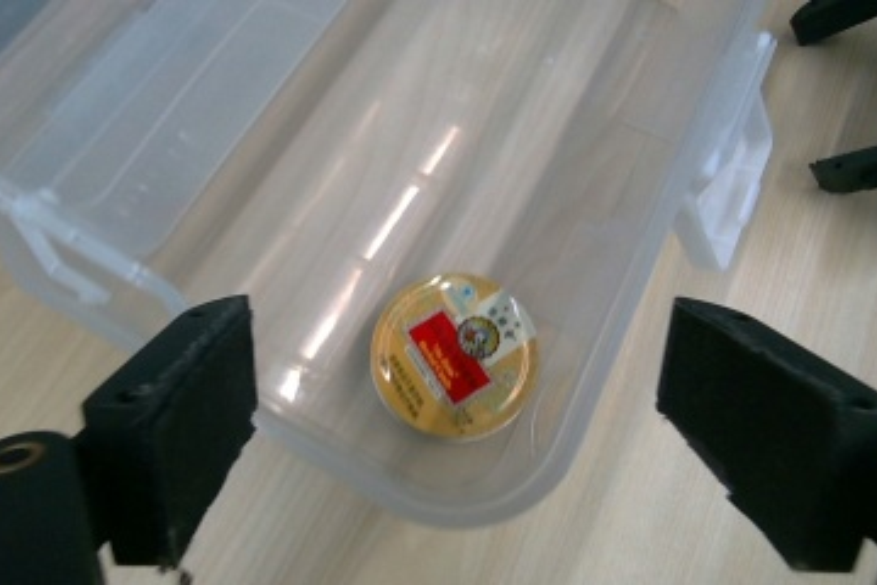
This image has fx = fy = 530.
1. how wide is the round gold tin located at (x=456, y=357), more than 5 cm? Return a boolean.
True
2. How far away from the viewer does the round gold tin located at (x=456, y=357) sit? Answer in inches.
It's about 8.5 in away.
